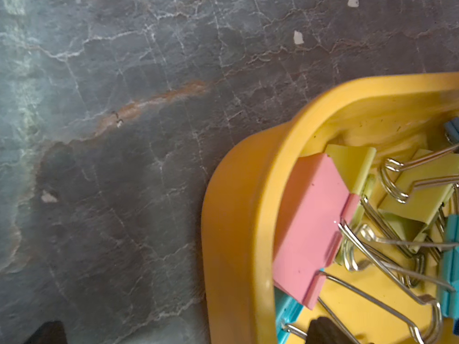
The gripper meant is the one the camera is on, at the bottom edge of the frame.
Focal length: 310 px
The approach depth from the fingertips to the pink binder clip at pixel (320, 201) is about 4.5 cm.
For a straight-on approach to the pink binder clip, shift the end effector 5.5 cm to the right and 1.4 cm up.
